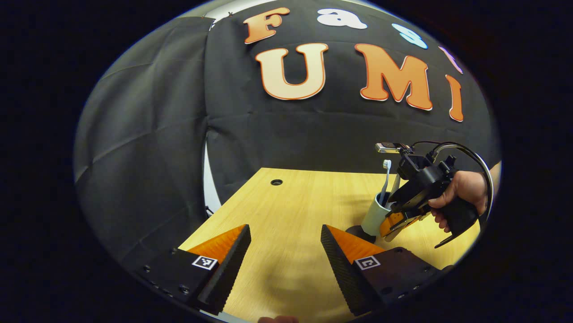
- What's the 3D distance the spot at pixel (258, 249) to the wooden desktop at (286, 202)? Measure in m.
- That's roughly 0.227 m.
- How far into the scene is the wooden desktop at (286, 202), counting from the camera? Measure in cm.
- I'd say 49.6 cm.
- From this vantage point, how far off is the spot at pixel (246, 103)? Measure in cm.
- It's 60.7 cm away.
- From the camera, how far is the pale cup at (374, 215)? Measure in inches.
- I'd estimate 10.4 in.
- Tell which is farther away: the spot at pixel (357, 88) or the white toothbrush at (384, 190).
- It would be the spot at pixel (357, 88).
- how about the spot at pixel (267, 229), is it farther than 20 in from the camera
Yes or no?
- No.
